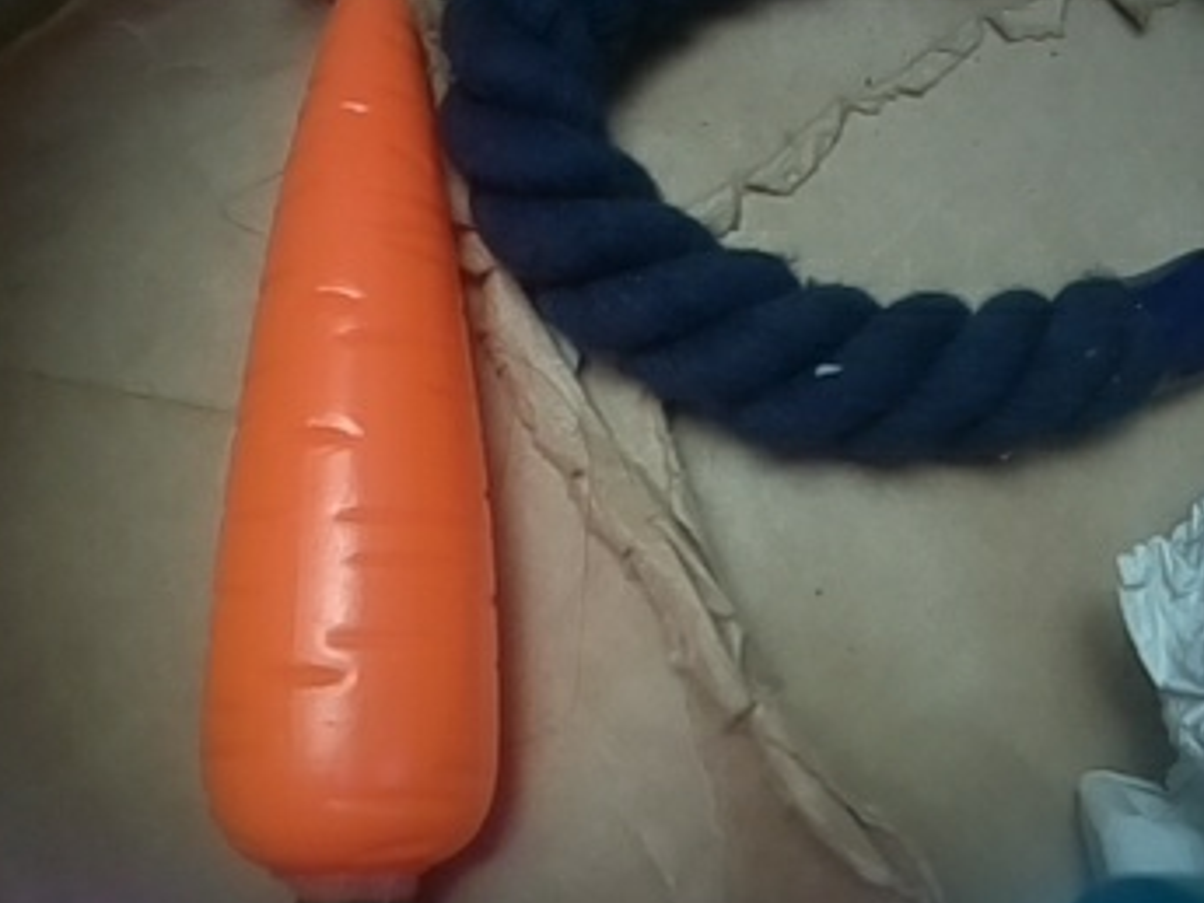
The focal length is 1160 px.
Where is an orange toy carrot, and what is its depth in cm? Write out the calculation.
Pixel: (351, 656)
Edge pixels: (218, 596), (491, 596)
Apparent size = 491 - 218 = 273 px
Physical size ~ 2.9 cm
Distance from the camera = focal length * physical size / apparent size = 1160 * 2.9 / 273 = 12.3 cm
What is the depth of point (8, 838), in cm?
14.4
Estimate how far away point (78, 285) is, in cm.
15.0
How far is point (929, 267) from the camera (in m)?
0.14
